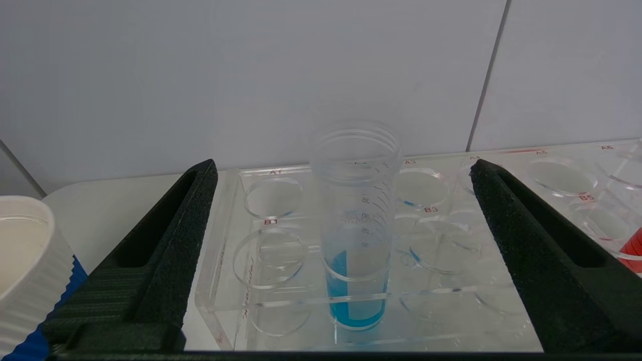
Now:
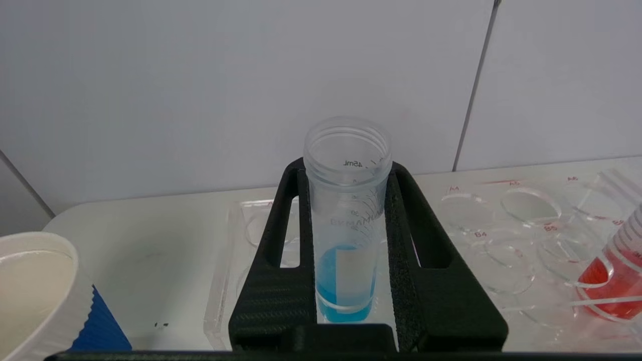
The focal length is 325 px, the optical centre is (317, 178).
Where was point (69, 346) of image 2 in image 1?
[43, 321]
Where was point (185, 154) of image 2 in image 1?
[183, 125]
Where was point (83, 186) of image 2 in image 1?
[76, 163]
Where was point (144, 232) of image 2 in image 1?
[140, 210]
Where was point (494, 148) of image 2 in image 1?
[520, 114]
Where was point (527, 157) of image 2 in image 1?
[555, 124]
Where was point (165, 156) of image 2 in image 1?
[162, 127]
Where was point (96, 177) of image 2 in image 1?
[88, 153]
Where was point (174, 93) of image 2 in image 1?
[168, 53]
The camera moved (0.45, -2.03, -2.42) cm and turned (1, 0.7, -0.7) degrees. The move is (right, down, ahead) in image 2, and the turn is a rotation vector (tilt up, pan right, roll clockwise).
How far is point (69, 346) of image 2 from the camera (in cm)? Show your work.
Same point in image 1: (43, 321)
Lens distortion: small
Without the rotation = (43, 321) rotated by (-1, -0.7, 0.7) degrees = (32, 326)
Disparity in x = 32 − 69 = -37 px
Pixels from centre = 32 − 317 = -285 px
Depth = (focal length × move right − pixels from centre × move ahead) / disparity = (325 × 0.45 − (-285) × (-2.42)) / (-37) = (146.25 − 689.7) / (-37) = -543.45 / (-37) = 14.7 cm
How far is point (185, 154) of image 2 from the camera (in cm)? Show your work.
Same point in image 1: (183, 125)
Lens distortion: small
Without the rotation = (183, 125) rotated by (-1, -0.7, 0.7) degrees = (179, 129)
Disparity in y = 129 − 154 = -25 px
Pixels from centre = 129 − 178 = -49 px
Depth = (focal length × move down − pixels from centre × move ahead) / disparity = (325 × (-2.03) − (-49) × (-2.42)) / (-25) = (-659.75 − 118.58) / (-25) = -778.33 / (-25) = 31.1 cm
